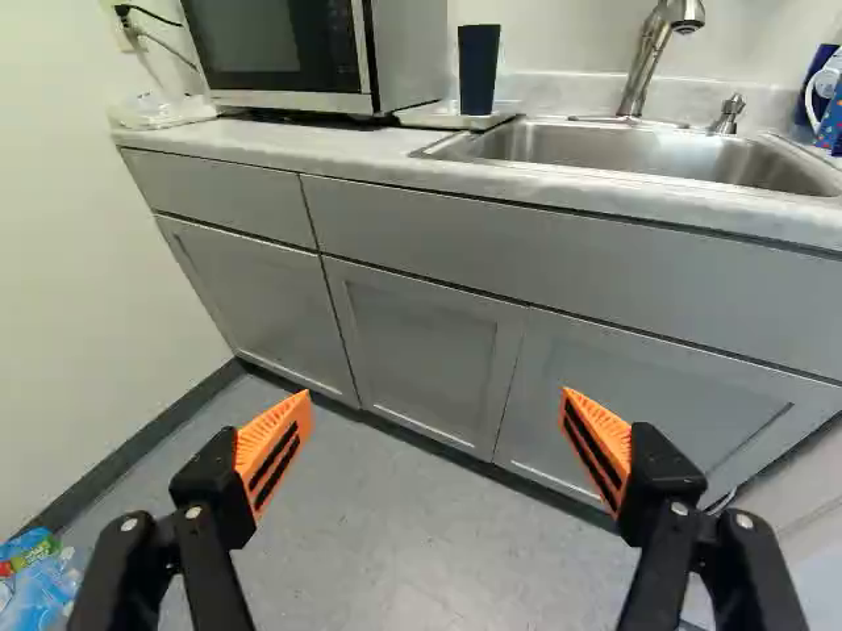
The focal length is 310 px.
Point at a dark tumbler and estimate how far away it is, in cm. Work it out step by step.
Pixel: (478, 38)
Opposite edges: (459, 69), (496, 69)
Size in the image = 496 - 459 = 37 px
Real size ≈ 7.7 cm
Distance from the camera = focal length * real size / size in the image = 310 * 7.7 / 37 = 64.5 cm
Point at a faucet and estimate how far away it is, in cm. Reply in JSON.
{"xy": [682, 16], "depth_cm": 57.9}
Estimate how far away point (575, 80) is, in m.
0.780
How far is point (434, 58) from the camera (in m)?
0.788
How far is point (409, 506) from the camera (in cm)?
89.9
